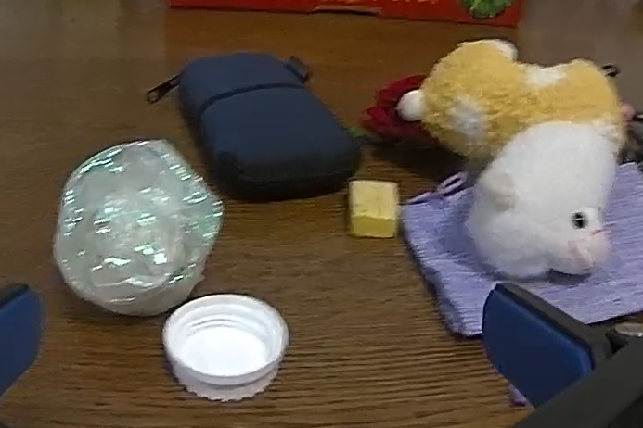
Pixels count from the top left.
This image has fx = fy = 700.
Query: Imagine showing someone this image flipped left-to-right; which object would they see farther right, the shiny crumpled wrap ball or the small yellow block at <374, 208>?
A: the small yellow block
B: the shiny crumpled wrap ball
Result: B
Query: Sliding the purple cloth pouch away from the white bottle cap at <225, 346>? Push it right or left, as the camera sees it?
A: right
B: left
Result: A
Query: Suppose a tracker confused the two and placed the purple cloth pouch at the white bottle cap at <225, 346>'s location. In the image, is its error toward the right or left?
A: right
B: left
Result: B
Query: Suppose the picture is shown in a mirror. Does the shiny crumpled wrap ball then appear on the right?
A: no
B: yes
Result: B
